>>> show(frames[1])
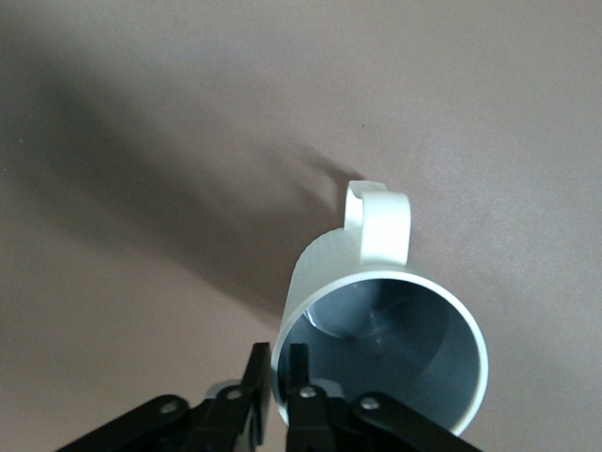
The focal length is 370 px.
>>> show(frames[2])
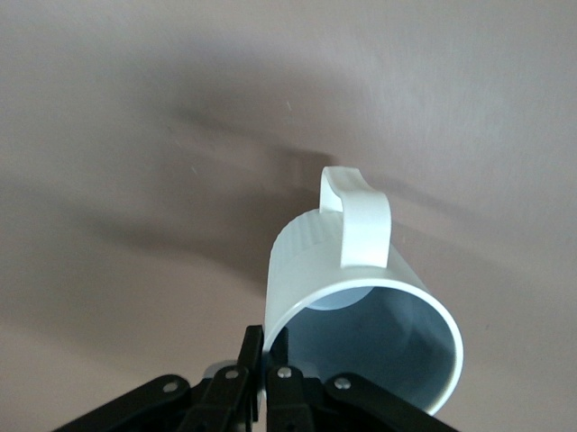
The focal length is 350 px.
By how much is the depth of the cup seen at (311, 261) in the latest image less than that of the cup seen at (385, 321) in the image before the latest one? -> 7 centimetres
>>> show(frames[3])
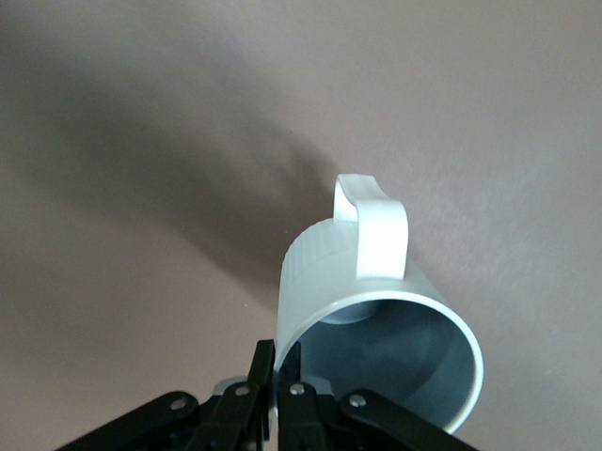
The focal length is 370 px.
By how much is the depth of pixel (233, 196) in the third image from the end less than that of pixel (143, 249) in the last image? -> 4 centimetres
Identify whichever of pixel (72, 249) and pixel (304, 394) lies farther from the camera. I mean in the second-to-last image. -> pixel (72, 249)
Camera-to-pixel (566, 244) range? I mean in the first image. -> 22 centimetres
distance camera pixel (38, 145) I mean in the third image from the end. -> 21 centimetres
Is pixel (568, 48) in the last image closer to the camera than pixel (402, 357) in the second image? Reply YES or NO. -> NO
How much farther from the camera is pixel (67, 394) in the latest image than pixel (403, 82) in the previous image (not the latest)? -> 8 centimetres
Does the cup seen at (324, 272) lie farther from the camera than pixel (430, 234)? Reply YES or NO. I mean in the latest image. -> NO
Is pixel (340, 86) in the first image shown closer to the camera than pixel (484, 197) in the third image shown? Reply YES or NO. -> YES
